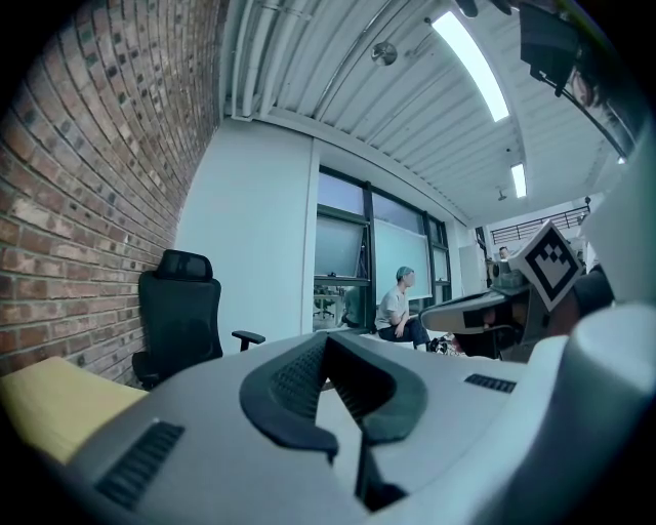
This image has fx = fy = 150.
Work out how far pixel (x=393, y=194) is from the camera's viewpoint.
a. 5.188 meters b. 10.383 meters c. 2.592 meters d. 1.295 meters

c. 2.592 meters

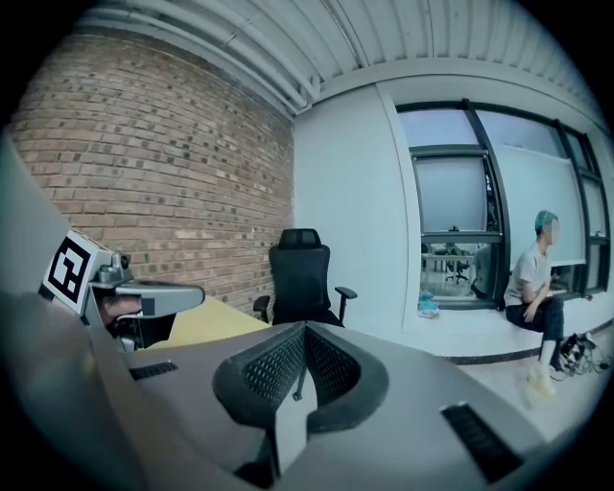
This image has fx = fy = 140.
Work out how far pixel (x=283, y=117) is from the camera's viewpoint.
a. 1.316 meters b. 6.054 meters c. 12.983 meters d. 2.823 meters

a. 1.316 meters

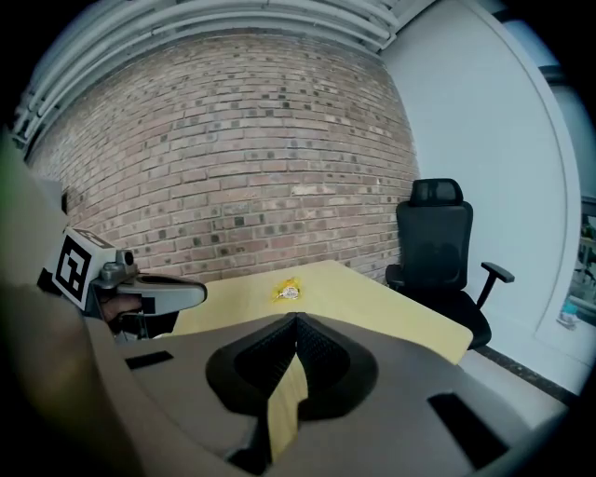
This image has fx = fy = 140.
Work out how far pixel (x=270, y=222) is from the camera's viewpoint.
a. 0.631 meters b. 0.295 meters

a. 0.631 meters

